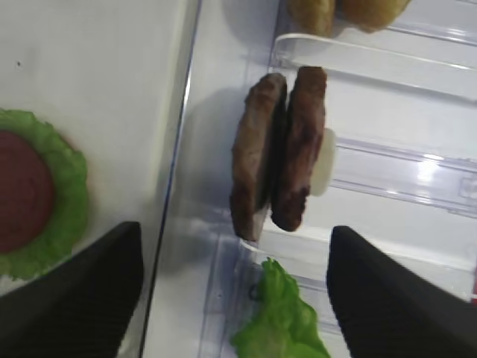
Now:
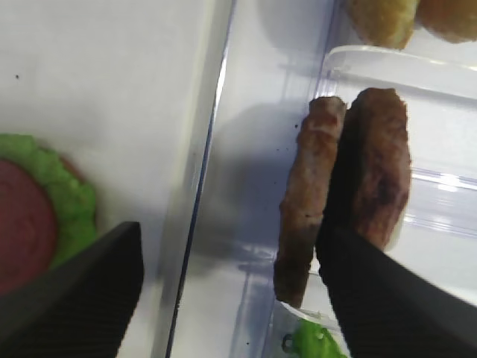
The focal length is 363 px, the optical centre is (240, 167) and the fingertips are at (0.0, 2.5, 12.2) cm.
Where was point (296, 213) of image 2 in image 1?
[243, 153]
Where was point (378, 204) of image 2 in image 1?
[301, 144]
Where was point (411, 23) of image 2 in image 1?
[328, 14]
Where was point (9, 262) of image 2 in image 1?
[11, 219]
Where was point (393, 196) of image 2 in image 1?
[312, 137]
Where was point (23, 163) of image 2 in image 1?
[24, 135]
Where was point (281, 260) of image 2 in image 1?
[234, 192]
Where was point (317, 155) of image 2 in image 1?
[257, 109]
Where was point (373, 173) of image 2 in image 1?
[298, 122]
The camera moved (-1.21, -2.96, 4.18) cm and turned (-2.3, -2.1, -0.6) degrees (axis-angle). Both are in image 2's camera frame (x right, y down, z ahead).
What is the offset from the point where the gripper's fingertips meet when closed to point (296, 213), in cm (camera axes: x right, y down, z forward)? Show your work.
In image 1: (243, 153)
Lens distortion: small
Without the rotation = (243, 153) rotated by (2.3, 2.1, 0.6) degrees = (257, 138)
Shift in y = 138 − 213 = -75 px
Pixels from centre = 138 − 167 = -29 px
Depth = (focal length × move down − pixels from centre × move ahead) ÷ shift = (363 × (-2.96) − (-29) × 4.18) ÷ (-75) = (-1074.48 − (-121.22)) ÷ (-75) = -953.26 ÷ (-75) = 12.7 cm
Right of the camera = (x − centre x) × depth ÷ focal length = (296 − 240) × 12.7 ÷ 363 = 2.0 cm
Down from the camera = (y − centre y) × depth ÷ focal length = (213 − 167) × 12.7 ÷ 363 = 1.6 cm
From the fingertips = (right, down, depth) − fingertips = (2.0, 1.6, 12.7) − (0.0, 2.5, 12.2) = (2.0, -0.9, 0.5) cm
Would the fingertips close on that exact spot? maybe
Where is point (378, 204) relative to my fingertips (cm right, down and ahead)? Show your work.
In image 1: (301, 144)
Lens distortion: small
Without the rotation = (301, 144) rotated by (2.3, 2.1, 0.6) degrees = (315, 130)
Shift in y = 130 − 204 = -74 px
Pixels from centre = 130 − 167 = -37 px
Depth = (focal length × move down − pixels from centre × move ahead) ÷ shift = (363 × (-2.96) − (-37) × 4.18) ÷ (-74) = (-1074.48 − (-154.66)) ÷ (-74) = -919.82 ÷ (-74) = 12.4 cm
Right of the camera = (x − centre x) × depth ÷ focal length = (378 − 240) × 12.4 ÷ 363 = 4.7 cm
Down from the camera = (y − centre y) × depth ÷ focal length = (204 − 167) × 12.4 ÷ 363 = 1.3 cm
From the fingertips = (right, down, depth) − fingertips = (4.7, 1.3, 12.4) − (0.0, 2.5, 12.2) = (4.7, -1.2, 0.2) cm
Would the fingertips close on that exact spot? maybe
